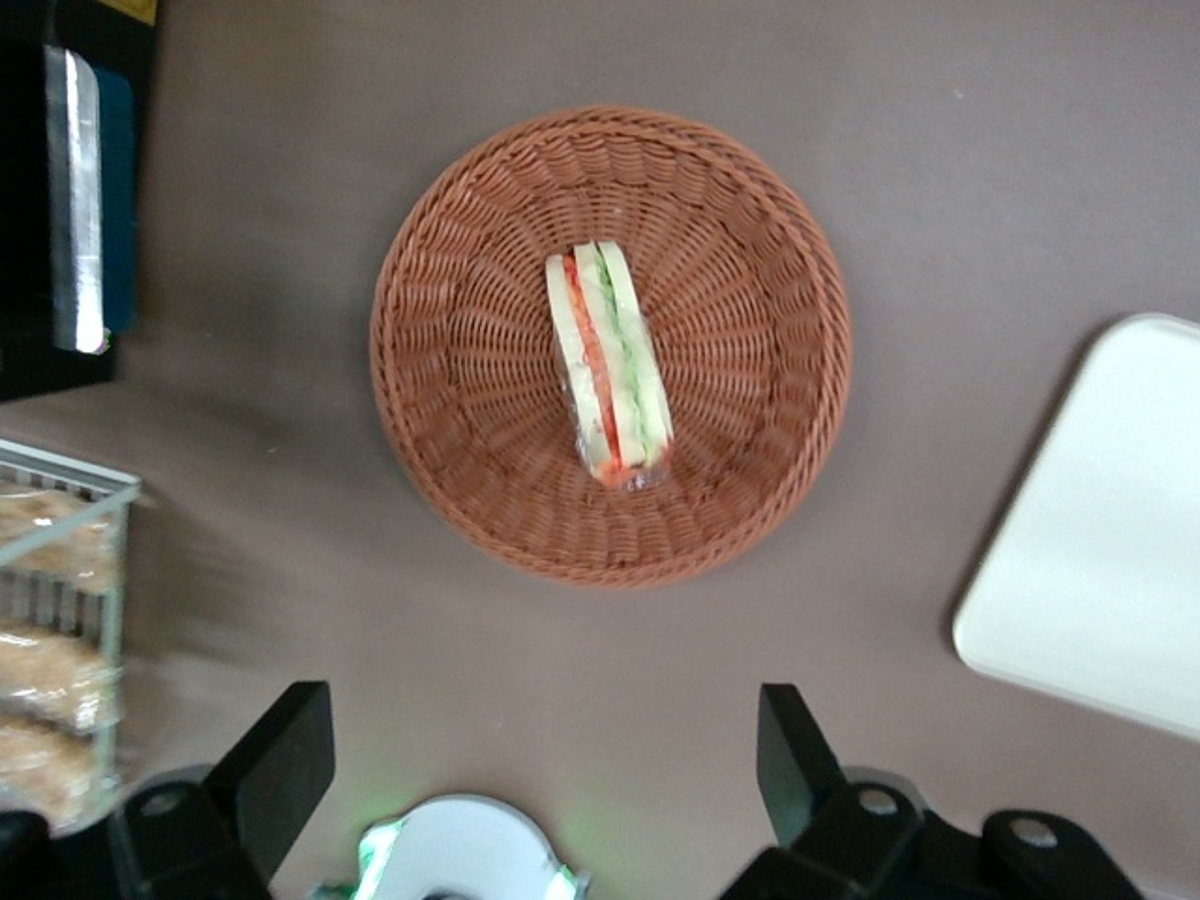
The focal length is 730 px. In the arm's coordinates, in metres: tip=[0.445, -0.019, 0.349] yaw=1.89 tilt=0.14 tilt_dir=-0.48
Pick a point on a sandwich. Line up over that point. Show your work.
Sandwich: pixel (608, 364)
Spot straight below the gripper: (624, 442)
Error right in the image ≈ -0.010 m
Error up in the image ≈ 0.038 m
Image right, in the arm's axes = (cos(yaw), sin(yaw)) = (cos(1.89), sin(1.89)) = (-0.314, 0.949)
Image up, in the arm's axes = (-sin(yaw), cos(yaw)) = (-0.949, -0.314)
Move = error right × image right + error up × image up = -0.010 × (-0.314, 0.949) + 0.038 × (-0.949, -0.314) = (-0.033, -0.021) m
Goal = tip + move = (0.445, -0.019) + (-0.033, -0.021) = (0.412, -0.040) m
Length of the move = √((-0.033)² + (-0.021)²) = 0.039 m
Lined up to begin with (within 0.02 m)? 0.039 ≥ 0.02, so no
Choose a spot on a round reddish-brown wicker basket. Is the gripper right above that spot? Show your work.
Round reddish-brown wicker basket: pixel (452, 452)
Spot straight below the gripper: (624, 442)
Error right in the image ≈ -0.123 m
Error up in the image ≈ -0.031 m
Image right, in the arm's axes = (cos(yaw), sin(yaw)) = (cos(1.89), sin(1.89)) = (-0.314, 0.949)
Image up, in the arm's axes = (-sin(yaw), cos(yaw)) = (-0.949, -0.314)
Move = error right × image right + error up × image up = -0.123 × (-0.314, 0.949) + (-0.031) × (-0.949, -0.314) = (0.068, -0.107) m
Goal = tip + move = (0.445, -0.019) + (0.068, -0.107) = (0.513, -0.126) m
Length of the move = √(0.068² + (-0.107)²) = 0.127 m
Lined up (within 0.02 m)? 0.127 ≥ 0.02, so no
